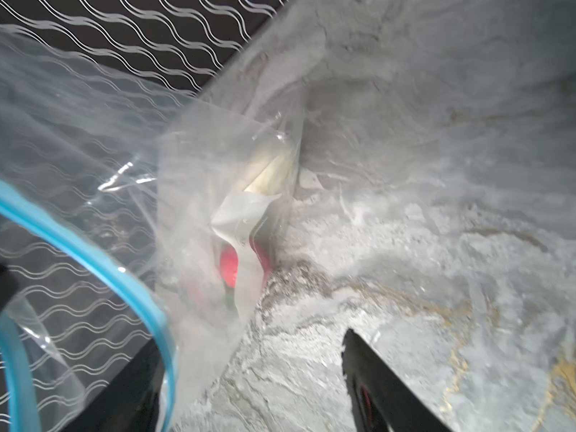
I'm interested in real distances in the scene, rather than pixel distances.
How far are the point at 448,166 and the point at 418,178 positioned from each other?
0.020m

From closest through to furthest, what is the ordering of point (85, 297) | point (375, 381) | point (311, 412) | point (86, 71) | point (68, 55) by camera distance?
point (375, 381), point (311, 412), point (68, 55), point (86, 71), point (85, 297)

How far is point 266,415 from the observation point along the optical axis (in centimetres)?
30.0

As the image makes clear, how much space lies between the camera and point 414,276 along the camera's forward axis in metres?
0.209

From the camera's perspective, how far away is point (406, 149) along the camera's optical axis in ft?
0.712

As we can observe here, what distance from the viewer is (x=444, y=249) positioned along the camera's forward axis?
19.8cm

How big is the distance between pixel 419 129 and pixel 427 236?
0.267 feet

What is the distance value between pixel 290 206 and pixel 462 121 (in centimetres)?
16.9

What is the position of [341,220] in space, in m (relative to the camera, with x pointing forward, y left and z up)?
(0.251, -0.051, -0.004)

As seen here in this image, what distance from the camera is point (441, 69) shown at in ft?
0.670

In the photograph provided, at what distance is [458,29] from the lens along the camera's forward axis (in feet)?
0.651

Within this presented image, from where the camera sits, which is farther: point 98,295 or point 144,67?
point 98,295

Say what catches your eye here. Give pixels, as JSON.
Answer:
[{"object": "zipper", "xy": [130, 284]}]

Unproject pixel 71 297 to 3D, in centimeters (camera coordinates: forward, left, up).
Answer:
(47.0, 47.5, -16.8)

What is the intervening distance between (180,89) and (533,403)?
0.623m

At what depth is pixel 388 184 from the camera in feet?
0.738

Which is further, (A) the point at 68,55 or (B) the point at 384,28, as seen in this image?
(A) the point at 68,55

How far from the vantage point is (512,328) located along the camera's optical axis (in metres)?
0.174
